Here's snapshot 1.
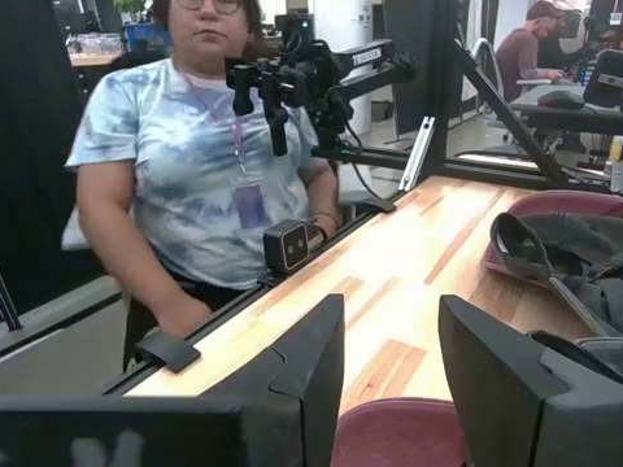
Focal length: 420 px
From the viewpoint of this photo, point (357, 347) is 355 mm away.
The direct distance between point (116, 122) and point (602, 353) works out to 689 mm.
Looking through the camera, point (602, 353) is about 263 mm away.
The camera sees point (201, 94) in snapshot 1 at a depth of 707 mm.
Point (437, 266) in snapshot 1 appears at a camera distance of 473 mm.
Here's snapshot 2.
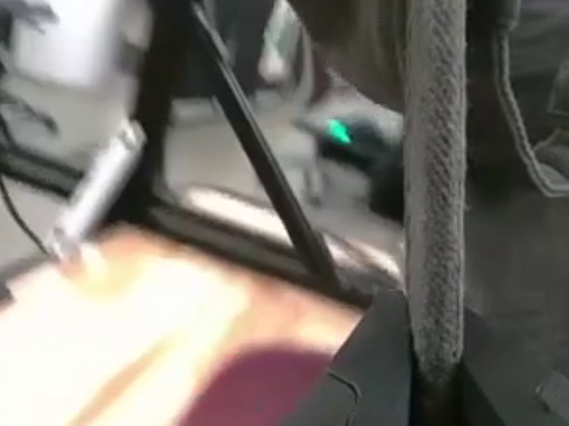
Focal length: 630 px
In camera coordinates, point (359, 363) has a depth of 76 mm.
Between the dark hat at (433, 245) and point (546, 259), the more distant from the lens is point (546, 259).
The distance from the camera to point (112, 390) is 438 mm.
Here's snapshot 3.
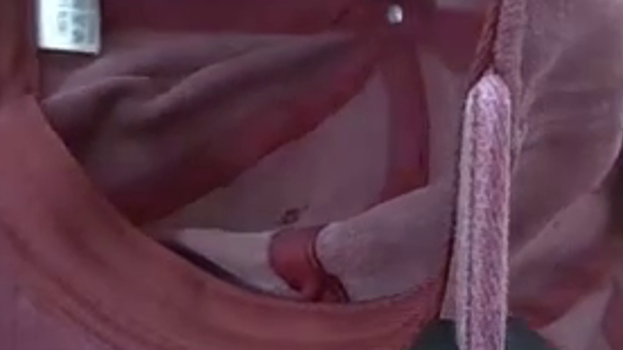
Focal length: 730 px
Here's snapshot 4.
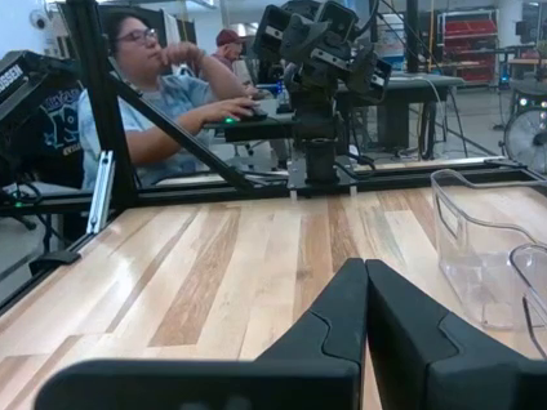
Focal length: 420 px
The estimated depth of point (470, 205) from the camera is 625 mm.
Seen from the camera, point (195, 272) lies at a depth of 529 mm.
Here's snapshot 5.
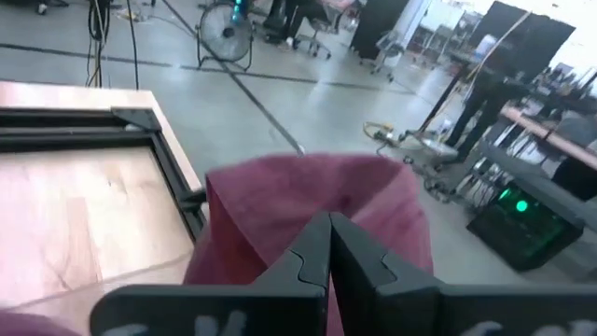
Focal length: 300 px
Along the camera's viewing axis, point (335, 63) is 4831 mm out.
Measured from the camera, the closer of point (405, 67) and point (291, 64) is point (291, 64).
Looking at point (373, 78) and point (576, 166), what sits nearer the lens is point (576, 166).
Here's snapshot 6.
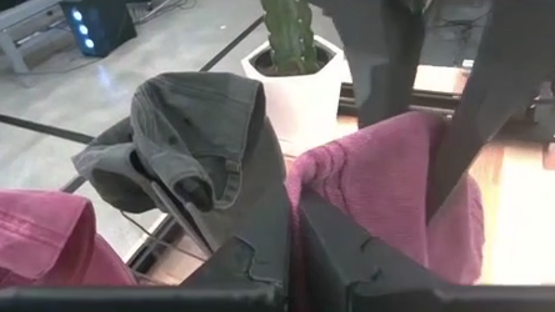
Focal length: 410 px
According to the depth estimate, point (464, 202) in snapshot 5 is 2699 mm from the camera.
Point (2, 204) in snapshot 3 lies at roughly 179 mm from the camera.
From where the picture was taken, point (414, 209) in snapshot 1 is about 632 mm away.
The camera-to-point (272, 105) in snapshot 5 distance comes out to 2894 mm.
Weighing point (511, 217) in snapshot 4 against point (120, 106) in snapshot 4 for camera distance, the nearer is point (511, 217) in snapshot 4.
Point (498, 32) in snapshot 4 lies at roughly 3879 mm from the camera.
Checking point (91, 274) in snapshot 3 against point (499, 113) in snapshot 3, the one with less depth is point (499, 113) in snapshot 3.
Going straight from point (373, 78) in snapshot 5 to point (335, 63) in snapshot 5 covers 666 mm.
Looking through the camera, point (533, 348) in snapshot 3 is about 88 mm away.
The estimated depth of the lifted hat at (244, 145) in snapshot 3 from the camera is 192 mm.
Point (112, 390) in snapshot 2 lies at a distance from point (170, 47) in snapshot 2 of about 339 mm.
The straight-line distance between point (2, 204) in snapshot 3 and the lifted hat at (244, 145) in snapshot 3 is 57 mm.
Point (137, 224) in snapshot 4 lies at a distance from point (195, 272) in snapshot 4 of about 225 mm.
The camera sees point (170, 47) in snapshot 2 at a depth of 626 mm.
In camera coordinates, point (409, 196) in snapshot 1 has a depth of 686 mm.
